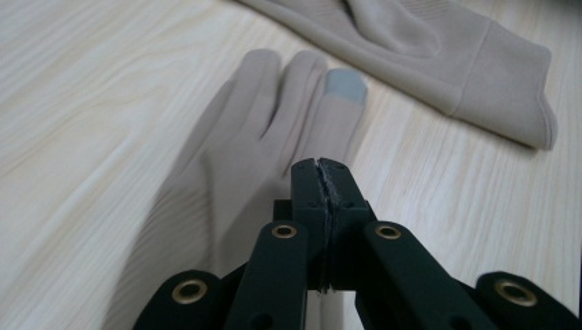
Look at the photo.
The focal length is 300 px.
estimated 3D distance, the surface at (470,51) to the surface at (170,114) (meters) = 0.197
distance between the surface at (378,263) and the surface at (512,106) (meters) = 0.178
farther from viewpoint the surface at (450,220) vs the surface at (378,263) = surface at (450,220)
